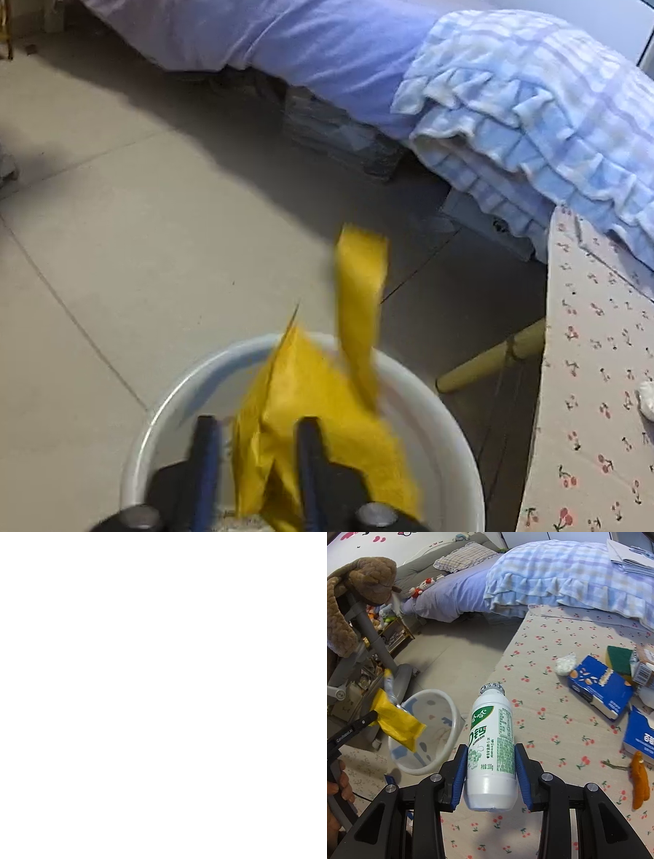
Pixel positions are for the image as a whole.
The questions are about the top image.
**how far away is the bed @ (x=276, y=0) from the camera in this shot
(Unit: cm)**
66.7 centimeters

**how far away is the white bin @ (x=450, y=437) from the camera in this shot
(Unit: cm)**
23.3 centimeters

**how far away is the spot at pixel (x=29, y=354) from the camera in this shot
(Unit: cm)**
47.3 centimeters

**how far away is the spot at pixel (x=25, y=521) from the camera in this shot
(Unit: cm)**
33.9 centimeters

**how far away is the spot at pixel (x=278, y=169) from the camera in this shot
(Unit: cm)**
89.8 centimeters

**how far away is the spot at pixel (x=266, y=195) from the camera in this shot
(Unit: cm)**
82.4 centimeters

